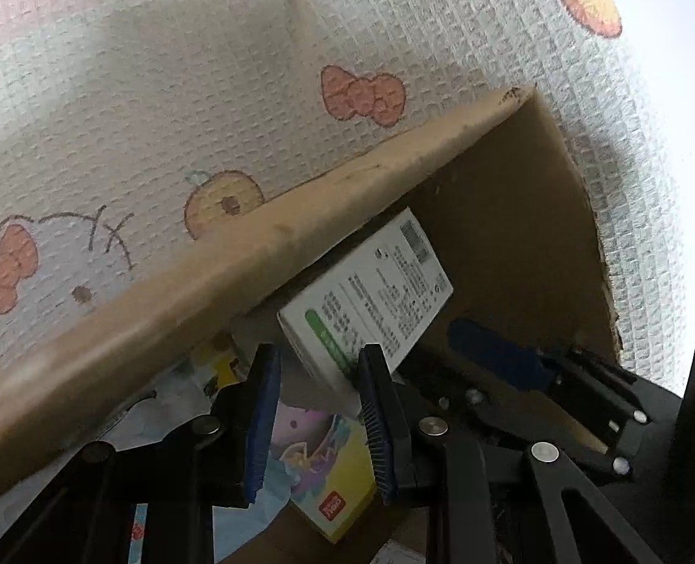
(1) which one closer to camera, the spot at (535, 470) or the spot at (391, 315)? Use a full sentence.
Solution: Comparing how far the spot at (535, 470) and the spot at (391, 315) are from the camera, the nearer is the spot at (535, 470).
(2) Can you measure the spot at (535, 470) to the spot at (391, 315)? Use a full sentence.
Solution: The distance separating the spot at (535, 470) and the spot at (391, 315) is roughly 82 mm.
(3) Could you estimate how far the spot at (363, 281) is from the camera? Use a full sentence.
Solution: The estimated depth of the spot at (363, 281) from the camera is 134 mm.
(4) The spot at (124, 467) nearer to the lens than the spot at (389, 339)? (Y/N)
Solution: Y
(5) Give the 3D distance separating the spot at (389, 339) and the spot at (124, 467). Reply in plain English.
Solution: Straight-line distance, the spot at (389, 339) to the spot at (124, 467): 99 mm.
(6) Which one is deeper in the image, the spot at (396, 406) or the spot at (330, 348)? Use a full sentence.
Solution: Comparing how far the spot at (330, 348) and the spot at (396, 406) are from the camera, the farther is the spot at (330, 348).
